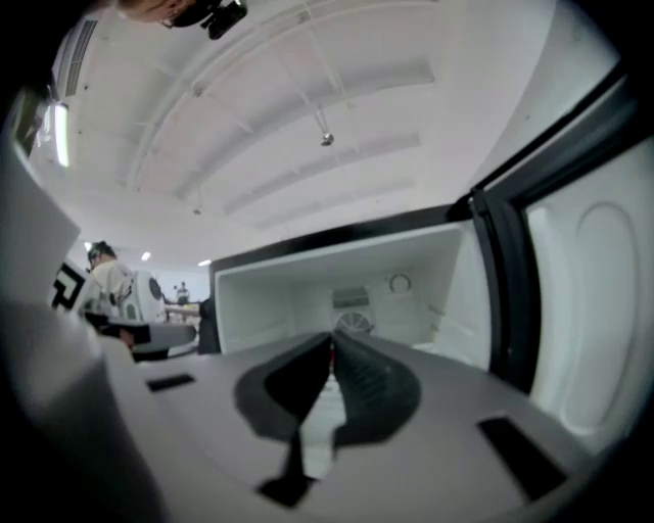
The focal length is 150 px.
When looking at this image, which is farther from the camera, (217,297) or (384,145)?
(384,145)

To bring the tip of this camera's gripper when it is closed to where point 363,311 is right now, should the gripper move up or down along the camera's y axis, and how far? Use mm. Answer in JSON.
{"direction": "down", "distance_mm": 69}

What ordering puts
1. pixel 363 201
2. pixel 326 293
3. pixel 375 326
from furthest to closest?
pixel 363 201 → pixel 326 293 → pixel 375 326

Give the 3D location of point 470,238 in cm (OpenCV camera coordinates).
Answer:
(13.9, -1.9, 12.1)

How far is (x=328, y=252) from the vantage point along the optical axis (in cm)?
16.5

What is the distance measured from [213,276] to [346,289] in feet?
0.91

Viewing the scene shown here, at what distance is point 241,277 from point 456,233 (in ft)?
1.00

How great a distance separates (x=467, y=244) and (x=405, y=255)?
0.09m

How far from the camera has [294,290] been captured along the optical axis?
1.320 feet

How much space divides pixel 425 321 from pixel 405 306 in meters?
0.06

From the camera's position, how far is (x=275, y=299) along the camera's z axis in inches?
13.78

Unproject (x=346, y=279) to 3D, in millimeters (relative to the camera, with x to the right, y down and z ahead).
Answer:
(39, 51, 362)

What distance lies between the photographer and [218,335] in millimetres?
214

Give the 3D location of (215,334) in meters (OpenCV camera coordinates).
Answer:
(-0.201, 0.133, 0.215)

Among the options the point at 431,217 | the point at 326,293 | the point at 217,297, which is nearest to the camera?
the point at 431,217

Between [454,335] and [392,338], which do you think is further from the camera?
[392,338]

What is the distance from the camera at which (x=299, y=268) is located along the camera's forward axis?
0.22 meters

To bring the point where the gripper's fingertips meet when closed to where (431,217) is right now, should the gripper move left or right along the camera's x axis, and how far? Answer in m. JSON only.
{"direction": "right", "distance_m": 0.107}

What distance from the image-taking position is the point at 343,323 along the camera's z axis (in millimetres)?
341

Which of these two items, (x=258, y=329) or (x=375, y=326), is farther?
(x=375, y=326)

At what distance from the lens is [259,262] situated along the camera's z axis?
0.20 metres

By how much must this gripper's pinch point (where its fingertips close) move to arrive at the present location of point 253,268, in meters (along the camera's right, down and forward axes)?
(-0.099, -0.039, 0.092)

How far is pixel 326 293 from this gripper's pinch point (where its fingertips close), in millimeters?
269

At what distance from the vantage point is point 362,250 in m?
0.16

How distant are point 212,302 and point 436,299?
388mm

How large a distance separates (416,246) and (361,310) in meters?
0.22

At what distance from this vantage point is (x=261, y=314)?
0.30 metres
